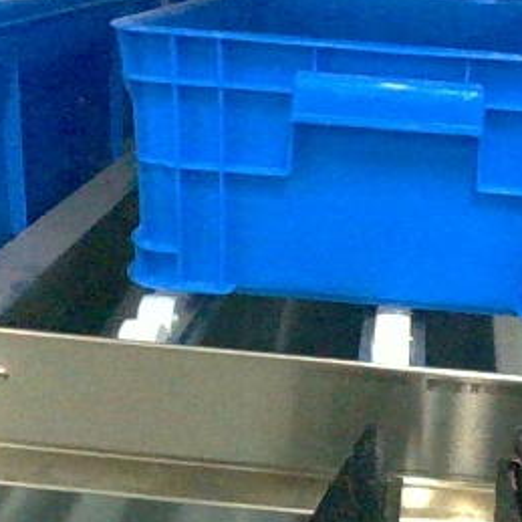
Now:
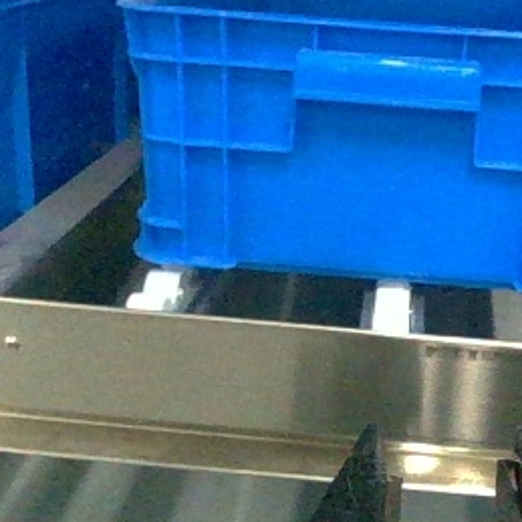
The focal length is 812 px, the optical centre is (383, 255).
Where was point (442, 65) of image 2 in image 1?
[444, 88]
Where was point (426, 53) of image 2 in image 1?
[428, 76]
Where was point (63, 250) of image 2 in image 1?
[54, 275]
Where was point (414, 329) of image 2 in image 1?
[414, 359]
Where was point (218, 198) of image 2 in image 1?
[214, 222]
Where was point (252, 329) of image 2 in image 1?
[248, 361]
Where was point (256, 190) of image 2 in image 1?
[254, 214]
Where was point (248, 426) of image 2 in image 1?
[244, 459]
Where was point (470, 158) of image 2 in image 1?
[473, 183]
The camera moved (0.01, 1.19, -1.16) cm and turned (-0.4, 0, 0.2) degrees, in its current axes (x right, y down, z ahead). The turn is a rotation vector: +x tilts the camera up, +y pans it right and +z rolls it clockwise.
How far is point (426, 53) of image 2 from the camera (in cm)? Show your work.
Same point in image 1: (428, 76)
Lens distortion: small
With the camera's turn undone = (428, 76) rotated by (0.4, 0, -0.2) degrees = (427, 70)
Parallax in y = 70 − 53 = 17 px
Pixels from centre = 70 − 255 = -185 px
Depth = (focal length × move down − pixels from centre × move ahead) ÷ parallax = (812 × 1.19 − (-185) × (-1.16)) ÷ 17 = (966.28 − 214.6) ÷ 17 = 751.68 ÷ 17 = 44.2 cm
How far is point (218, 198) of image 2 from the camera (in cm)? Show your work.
Same point in image 1: (214, 222)
Lens distortion: small
With the camera's turn undone = (214, 222) rotated by (0.4, 0, -0.2) degrees = (214, 217)
Parallax in y = 217 − 198 = 19 px
Pixels from centre = 217 − 255 = -38 px
Depth = (focal length × move down − pixels from centre × move ahead) ÷ parallax = (812 × 1.19 − (-38) × (-1.16)) ÷ 19 = (966.28 − 44.08) ÷ 19 = 922.2 ÷ 19 = 48.5 cm
